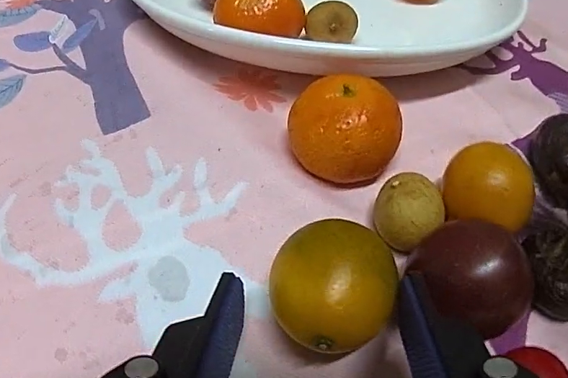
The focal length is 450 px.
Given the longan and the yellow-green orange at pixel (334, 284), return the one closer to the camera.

the yellow-green orange

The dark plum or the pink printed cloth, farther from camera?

the pink printed cloth

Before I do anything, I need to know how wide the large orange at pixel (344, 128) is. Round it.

~4 centimetres

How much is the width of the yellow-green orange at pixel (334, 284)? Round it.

~4 centimetres

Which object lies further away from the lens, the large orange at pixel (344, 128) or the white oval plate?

the white oval plate

